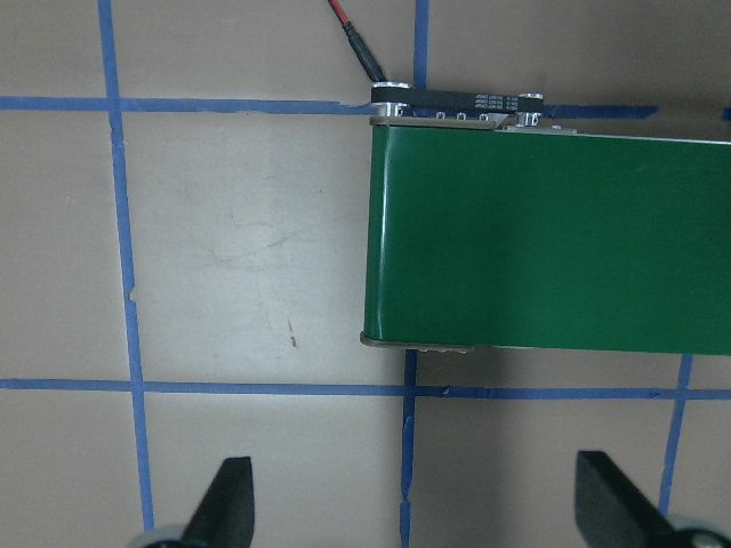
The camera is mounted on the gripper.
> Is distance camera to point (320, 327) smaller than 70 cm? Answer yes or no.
yes
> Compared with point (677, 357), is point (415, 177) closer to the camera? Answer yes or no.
yes
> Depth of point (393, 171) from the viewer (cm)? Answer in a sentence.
Measured from the camera, point (393, 171) is 35.6 cm away.
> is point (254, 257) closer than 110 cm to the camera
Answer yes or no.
yes
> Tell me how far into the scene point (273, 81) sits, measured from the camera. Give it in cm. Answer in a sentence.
Point (273, 81) is at a depth of 41.0 cm.
